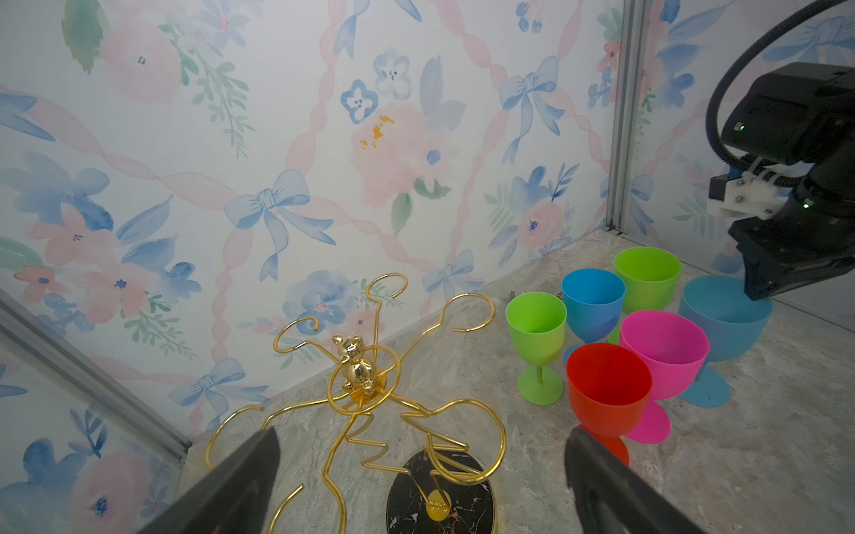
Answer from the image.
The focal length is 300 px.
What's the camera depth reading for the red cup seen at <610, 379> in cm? 38.1 cm
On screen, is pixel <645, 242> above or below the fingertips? Above
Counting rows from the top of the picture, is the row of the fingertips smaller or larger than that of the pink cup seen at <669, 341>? Larger
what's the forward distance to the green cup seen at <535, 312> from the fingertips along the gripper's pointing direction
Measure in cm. 33.5 cm
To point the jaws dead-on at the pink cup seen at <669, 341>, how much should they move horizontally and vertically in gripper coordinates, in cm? Right by 32.8 cm and down by 16.0 cm
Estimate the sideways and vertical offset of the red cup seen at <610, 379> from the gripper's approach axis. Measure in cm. Right by 24.5 cm and down by 19.5 cm
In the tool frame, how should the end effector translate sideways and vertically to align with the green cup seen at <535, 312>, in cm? Right by 18.8 cm and down by 17.5 cm
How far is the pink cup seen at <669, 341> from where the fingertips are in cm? 44.0 cm
